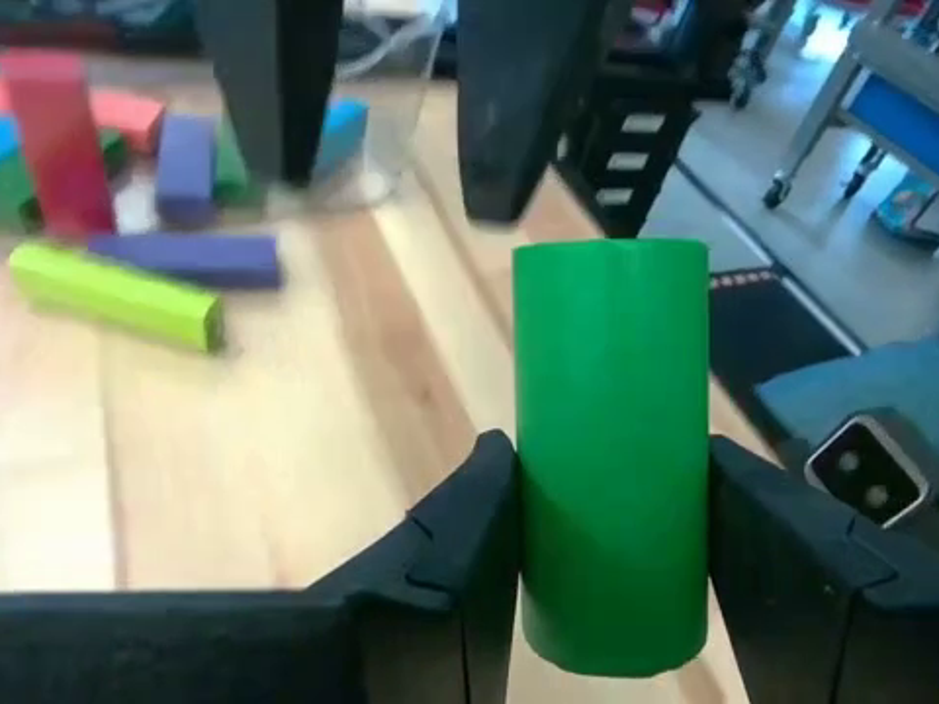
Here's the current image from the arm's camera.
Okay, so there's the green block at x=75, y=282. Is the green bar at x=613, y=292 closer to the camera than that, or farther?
closer

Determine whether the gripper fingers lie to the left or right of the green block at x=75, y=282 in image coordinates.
right

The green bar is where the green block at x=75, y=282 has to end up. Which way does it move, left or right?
right

